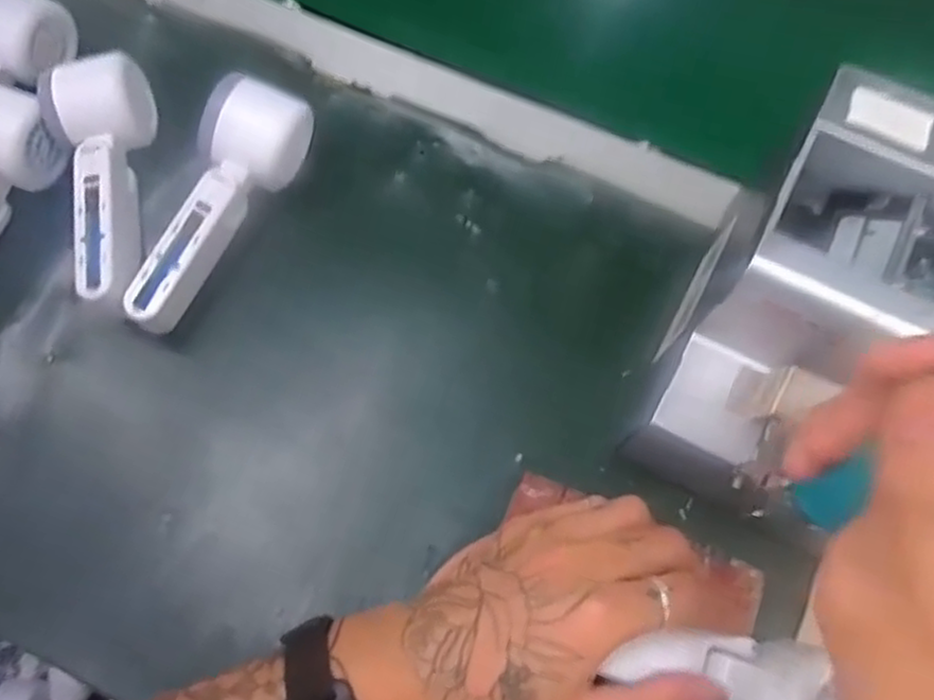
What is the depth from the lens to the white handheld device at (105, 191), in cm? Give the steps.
Edge pixels: (74, 60), (119, 300)
True size across the view ≈ 14.9 cm
Size in the image = √((119 − 74)² + (300 − 60)²) = 244 px
Focal length ≈ 750 px
Distance from the camera = focal length × true size ÷ size in the image = 750 × 14.9 ÷ 244 = 45.8 cm
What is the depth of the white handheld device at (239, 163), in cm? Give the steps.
Edge pixels: (273, 85), (165, 335)
True size across the view ≈ 16.5 cm
Size in the image = √((273 − 165)² + (335 − 85)²) = 272 px
Distance from the camera = focal length × true size ÷ size in the image = 750 × 16.5 ÷ 272 = 45.5 cm
